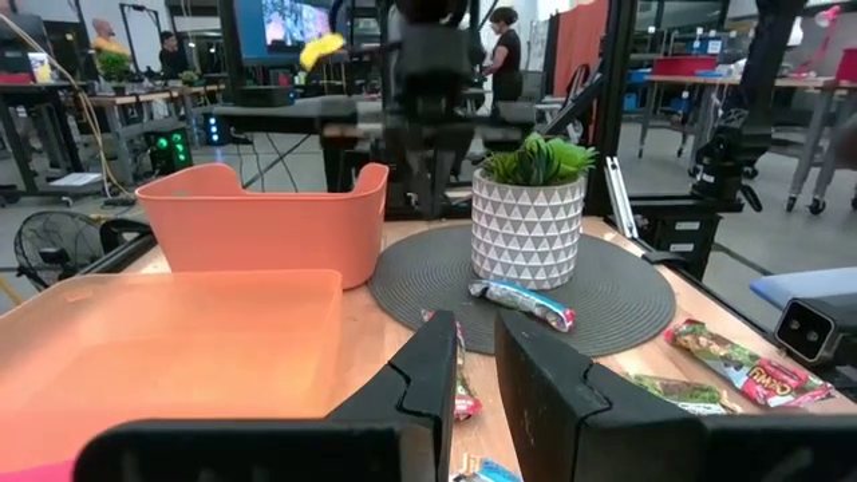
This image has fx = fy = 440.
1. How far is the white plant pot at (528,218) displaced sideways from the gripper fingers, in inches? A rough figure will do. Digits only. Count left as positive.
-4
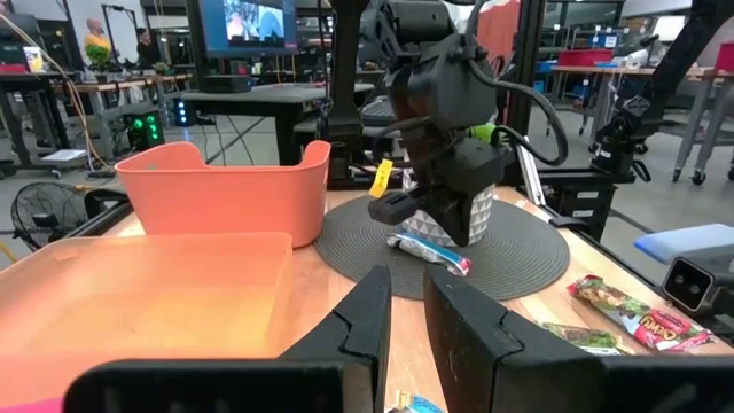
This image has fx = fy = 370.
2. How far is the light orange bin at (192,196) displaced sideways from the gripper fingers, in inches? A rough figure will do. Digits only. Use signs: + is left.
9
